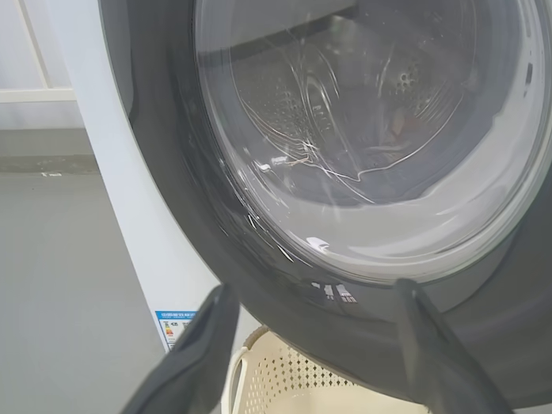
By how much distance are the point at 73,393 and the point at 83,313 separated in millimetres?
169

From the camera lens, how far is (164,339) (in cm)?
58.7

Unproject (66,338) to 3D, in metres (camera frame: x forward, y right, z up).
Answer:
(0.698, -0.357, -0.227)

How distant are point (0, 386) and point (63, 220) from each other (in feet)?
1.445

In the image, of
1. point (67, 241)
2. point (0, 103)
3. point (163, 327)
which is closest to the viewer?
point (163, 327)

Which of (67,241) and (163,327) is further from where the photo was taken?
(67,241)

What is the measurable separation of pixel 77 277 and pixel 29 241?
0.620 feet

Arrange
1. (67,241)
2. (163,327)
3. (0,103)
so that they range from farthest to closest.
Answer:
(0,103)
(67,241)
(163,327)

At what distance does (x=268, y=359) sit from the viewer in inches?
20.79

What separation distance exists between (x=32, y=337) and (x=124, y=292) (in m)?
0.160

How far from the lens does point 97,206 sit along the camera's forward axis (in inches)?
40.40

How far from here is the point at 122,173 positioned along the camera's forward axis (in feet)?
1.519

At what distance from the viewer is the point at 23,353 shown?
2.211 feet

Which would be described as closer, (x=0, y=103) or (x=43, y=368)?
(x=43, y=368)

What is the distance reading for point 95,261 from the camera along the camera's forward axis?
85.1cm

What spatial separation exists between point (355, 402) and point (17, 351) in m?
0.558

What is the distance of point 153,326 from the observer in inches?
27.43

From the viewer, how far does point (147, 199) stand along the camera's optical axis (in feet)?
1.543

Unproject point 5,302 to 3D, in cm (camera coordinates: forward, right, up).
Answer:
(77.0, -50.0, -18.0)

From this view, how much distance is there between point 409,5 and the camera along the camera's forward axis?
0.365 metres

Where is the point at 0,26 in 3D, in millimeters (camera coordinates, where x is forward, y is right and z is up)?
(1041, -679, 447)

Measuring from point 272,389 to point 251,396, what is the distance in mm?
69
